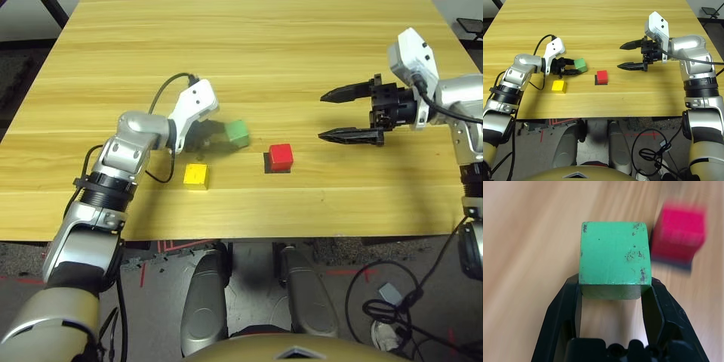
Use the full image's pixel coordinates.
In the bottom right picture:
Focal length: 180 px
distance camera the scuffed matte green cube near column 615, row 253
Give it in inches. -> 3.7 inches
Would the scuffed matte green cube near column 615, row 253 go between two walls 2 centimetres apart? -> Nope
